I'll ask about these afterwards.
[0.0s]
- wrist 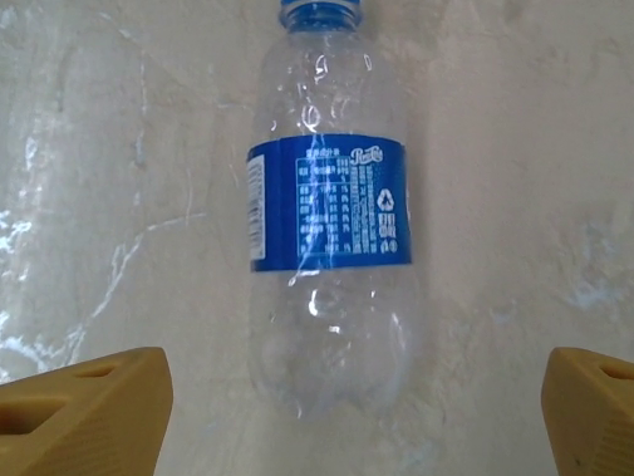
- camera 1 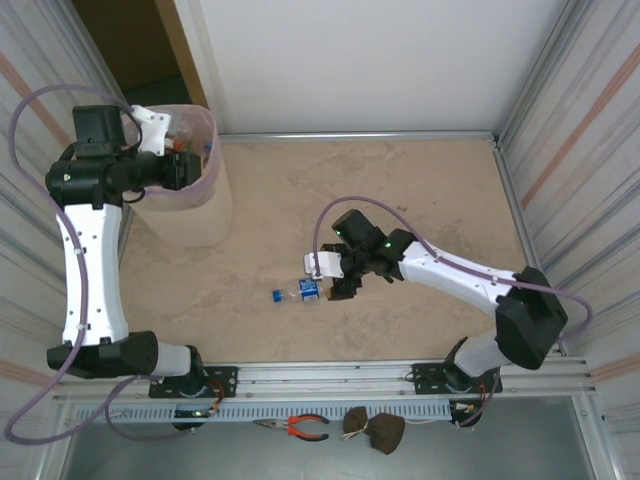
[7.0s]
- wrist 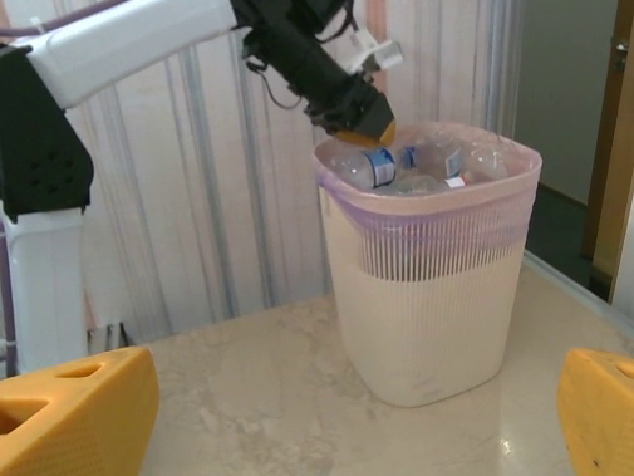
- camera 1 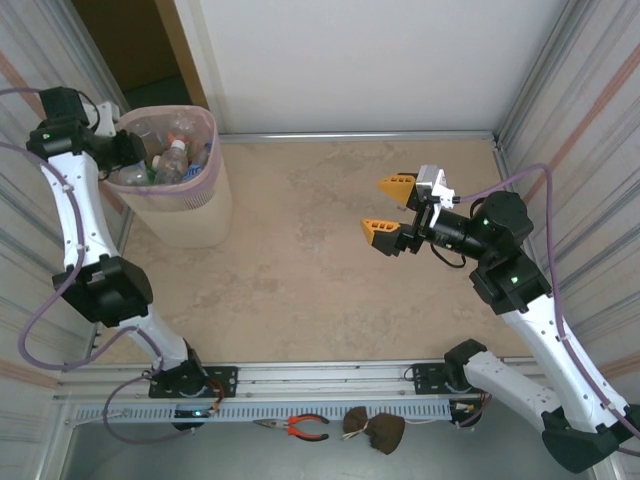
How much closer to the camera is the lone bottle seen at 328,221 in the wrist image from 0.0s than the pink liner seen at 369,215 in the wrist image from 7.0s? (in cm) 35.9
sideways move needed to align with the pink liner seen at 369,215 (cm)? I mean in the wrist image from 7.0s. 1.1 to the right
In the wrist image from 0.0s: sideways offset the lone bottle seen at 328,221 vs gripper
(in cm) 0.9 to the left
